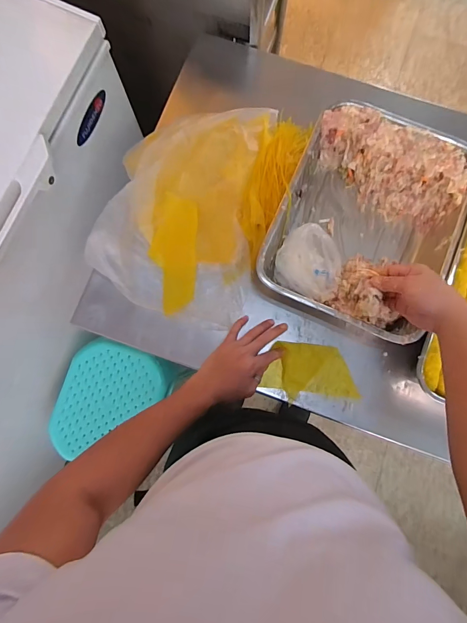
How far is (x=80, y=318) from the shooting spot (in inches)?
25.52

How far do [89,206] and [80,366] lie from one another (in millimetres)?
425

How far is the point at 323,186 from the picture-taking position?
67.7 cm

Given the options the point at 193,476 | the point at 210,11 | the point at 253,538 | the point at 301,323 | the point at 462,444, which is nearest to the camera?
the point at 253,538

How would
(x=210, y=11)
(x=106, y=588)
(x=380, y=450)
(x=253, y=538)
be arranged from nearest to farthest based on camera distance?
(x=106, y=588)
(x=253, y=538)
(x=210, y=11)
(x=380, y=450)

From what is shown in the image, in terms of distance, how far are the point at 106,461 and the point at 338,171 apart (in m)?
0.675

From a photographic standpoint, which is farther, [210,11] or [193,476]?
[210,11]

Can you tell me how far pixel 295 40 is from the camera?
1870mm

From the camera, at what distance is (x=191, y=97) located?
29.61 inches

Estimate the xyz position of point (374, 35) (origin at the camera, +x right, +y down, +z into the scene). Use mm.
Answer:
(866, -1695, 1984)

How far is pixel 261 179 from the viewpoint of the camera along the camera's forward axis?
0.636m

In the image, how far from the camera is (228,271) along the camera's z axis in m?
0.636

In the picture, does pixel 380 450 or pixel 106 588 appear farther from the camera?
pixel 380 450

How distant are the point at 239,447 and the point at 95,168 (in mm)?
694

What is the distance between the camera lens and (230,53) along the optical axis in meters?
0.746

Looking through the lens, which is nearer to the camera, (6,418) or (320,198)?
(320,198)

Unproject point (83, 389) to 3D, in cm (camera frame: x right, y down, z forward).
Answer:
(-40.6, 21.1, 87.2)

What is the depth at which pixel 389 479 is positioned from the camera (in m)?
1.440

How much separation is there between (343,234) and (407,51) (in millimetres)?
1973

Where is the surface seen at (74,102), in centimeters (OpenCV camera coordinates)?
(-30.7, -40.2, 62.0)

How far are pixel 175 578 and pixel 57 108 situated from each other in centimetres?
72.4

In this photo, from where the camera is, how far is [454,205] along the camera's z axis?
60.2 centimetres

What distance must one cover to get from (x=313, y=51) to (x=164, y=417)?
2222mm
